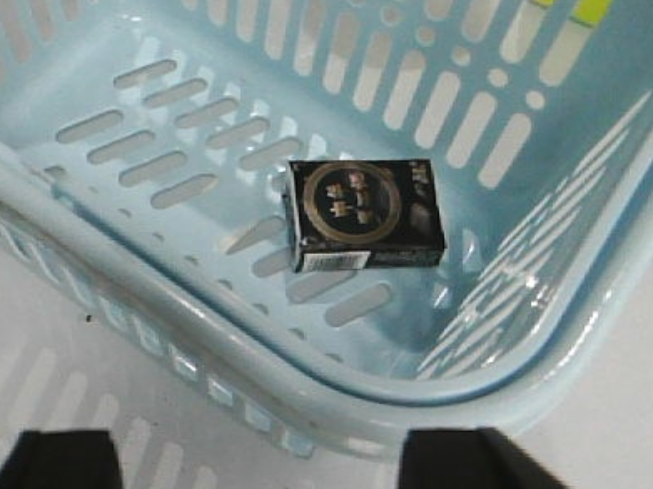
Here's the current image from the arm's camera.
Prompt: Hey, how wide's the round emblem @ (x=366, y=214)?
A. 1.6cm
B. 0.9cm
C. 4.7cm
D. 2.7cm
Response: C. 4.7cm

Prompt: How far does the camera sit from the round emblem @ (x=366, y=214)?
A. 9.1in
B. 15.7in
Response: B. 15.7in

